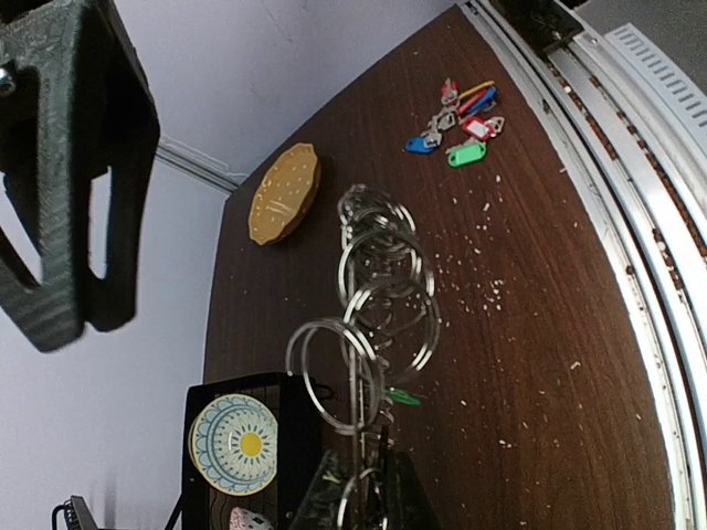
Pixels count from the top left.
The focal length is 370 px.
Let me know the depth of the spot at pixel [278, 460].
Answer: 330 millimetres
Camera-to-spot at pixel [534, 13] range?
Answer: 349 millimetres
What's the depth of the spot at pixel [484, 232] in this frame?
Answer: 343 millimetres
